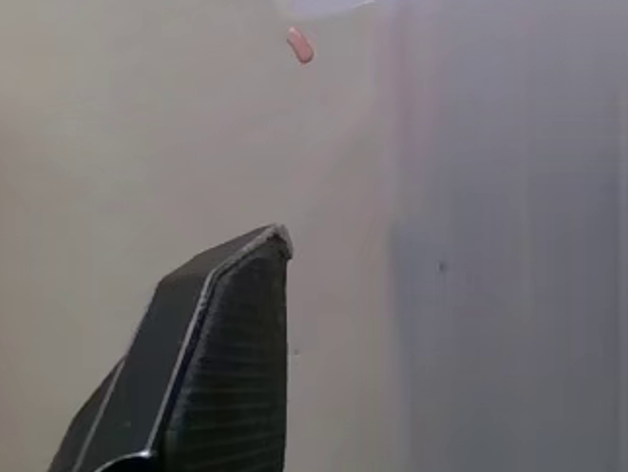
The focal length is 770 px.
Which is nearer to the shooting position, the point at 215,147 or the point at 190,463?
the point at 190,463

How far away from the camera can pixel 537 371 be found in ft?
0.27

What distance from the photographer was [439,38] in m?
0.08

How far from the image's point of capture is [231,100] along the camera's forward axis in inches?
5.11

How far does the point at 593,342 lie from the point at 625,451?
0.01 m

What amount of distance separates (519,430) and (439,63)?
0.04 m

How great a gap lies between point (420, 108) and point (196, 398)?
1.48 inches

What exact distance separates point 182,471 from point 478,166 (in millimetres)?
41

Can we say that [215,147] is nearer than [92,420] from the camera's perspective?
No

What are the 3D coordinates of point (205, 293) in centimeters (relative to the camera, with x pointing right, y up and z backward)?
(-1.1, -0.6, -7.9)

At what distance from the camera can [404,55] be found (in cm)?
8.3

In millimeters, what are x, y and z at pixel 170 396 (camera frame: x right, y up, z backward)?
(-12, -14, -68)

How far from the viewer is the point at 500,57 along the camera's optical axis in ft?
0.25

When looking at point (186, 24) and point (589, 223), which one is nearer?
point (589, 223)

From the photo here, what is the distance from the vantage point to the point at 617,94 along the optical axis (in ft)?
0.25

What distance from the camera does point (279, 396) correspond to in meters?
0.09

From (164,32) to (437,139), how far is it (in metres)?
0.07

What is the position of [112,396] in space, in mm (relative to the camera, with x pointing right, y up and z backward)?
(-17, -14, -69)

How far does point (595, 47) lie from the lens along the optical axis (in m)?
0.08

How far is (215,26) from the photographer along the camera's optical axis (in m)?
0.13
